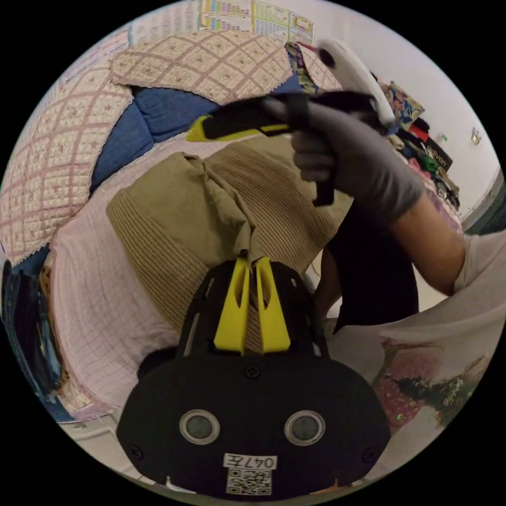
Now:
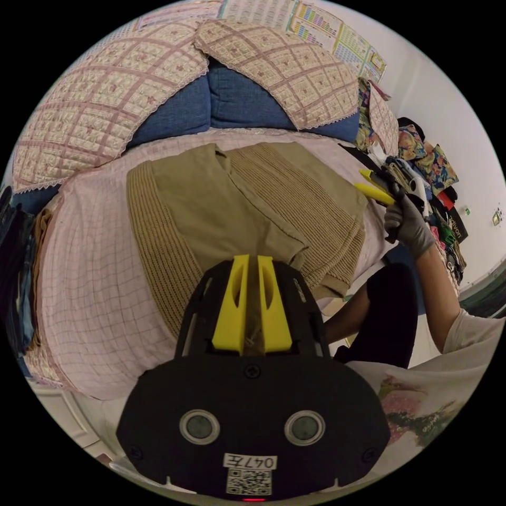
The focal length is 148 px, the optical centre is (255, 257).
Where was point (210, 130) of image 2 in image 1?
[155, 147]
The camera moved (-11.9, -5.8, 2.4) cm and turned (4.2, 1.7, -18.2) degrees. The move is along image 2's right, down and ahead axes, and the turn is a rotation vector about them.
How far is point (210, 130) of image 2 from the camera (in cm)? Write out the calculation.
Same point in image 1: (155, 147)
Lens distortion: too large to triangulate
Depth ≈ 51.7 cm
